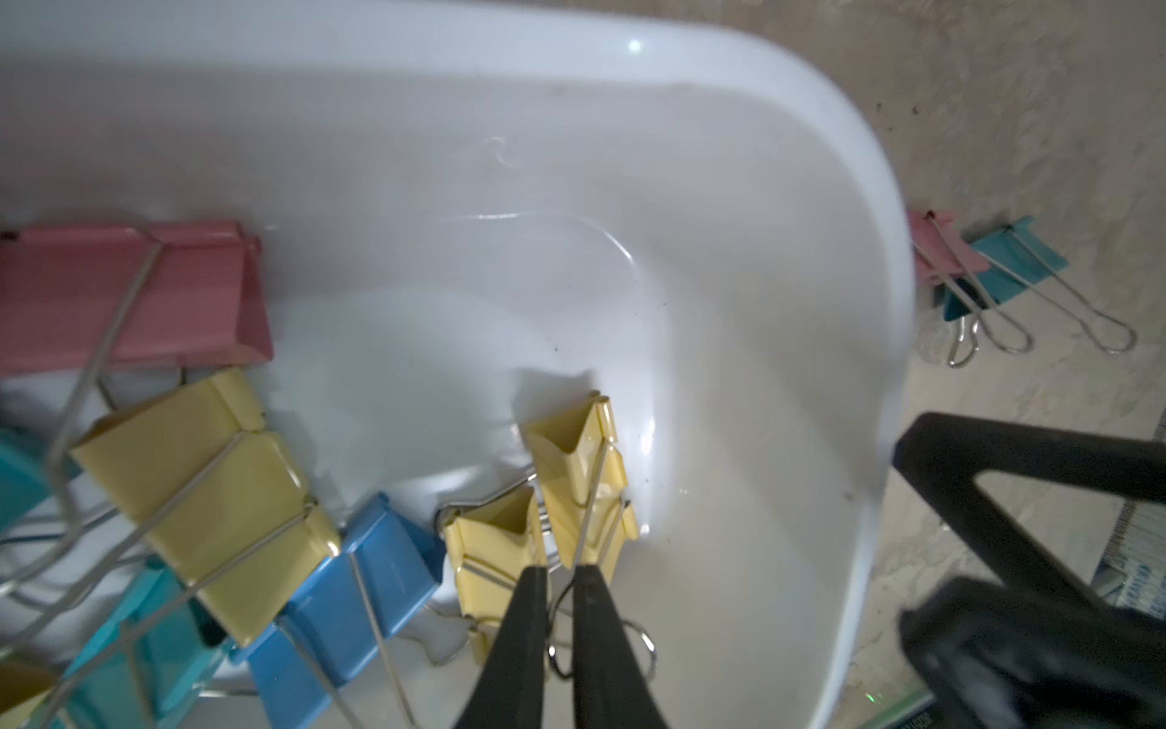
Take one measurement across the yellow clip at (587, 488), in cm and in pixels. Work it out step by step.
Real span ~ 2.6 cm
Opposite edges: (544, 499), (627, 480)
Apparent span = sqrt((627 - 544)**2 + (499 - 480)**2) = 85 px
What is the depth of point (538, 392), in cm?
11.6
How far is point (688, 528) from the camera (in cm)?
13.9
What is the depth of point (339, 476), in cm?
10.3
